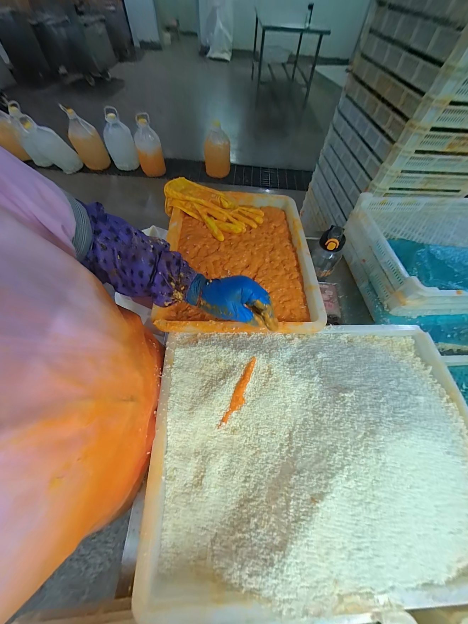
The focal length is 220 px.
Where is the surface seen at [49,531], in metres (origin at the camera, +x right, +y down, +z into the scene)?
(-0.162, 0.193, 0.189)

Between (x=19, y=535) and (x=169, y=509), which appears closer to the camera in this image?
(x=19, y=535)

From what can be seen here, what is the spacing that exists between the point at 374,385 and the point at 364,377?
0.80 inches

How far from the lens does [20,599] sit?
17.7cm

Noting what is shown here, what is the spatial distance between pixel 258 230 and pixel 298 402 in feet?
1.830

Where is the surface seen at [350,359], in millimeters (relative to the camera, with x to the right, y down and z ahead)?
(229, 94, 423)

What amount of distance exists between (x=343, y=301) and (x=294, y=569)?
2.158 ft

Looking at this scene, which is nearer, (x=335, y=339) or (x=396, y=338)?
(x=335, y=339)

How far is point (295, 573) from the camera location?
293mm

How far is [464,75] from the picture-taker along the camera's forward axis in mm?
686

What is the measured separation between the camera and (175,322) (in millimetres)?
467

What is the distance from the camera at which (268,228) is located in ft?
2.395

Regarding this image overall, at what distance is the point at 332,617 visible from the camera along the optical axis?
0.287 m

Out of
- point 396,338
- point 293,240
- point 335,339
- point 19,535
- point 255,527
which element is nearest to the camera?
point 19,535

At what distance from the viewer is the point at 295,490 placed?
329 mm

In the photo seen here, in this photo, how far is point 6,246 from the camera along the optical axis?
19.0cm

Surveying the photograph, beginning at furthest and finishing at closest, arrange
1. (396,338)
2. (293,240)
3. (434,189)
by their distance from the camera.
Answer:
(434,189), (293,240), (396,338)

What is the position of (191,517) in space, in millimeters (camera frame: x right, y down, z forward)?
(-71, 345, 360)

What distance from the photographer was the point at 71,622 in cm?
31.5

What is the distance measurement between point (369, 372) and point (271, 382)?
179 mm

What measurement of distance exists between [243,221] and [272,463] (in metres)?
0.660

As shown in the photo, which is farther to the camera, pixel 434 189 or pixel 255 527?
pixel 434 189

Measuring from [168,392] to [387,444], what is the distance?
35.9 cm
